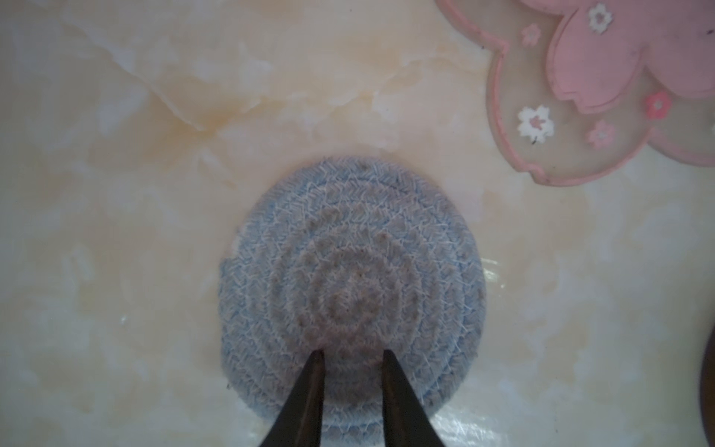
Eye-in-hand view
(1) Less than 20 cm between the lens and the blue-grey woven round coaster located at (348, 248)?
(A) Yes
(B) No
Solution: (A)
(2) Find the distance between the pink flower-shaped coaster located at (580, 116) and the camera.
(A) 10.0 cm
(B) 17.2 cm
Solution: (A)
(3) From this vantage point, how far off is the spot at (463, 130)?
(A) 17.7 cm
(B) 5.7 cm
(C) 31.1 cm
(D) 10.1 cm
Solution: (D)
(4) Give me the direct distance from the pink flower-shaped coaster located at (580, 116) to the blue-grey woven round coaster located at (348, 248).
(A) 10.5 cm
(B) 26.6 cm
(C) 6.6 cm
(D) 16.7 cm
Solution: (A)
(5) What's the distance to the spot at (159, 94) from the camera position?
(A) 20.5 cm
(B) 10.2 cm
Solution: (B)
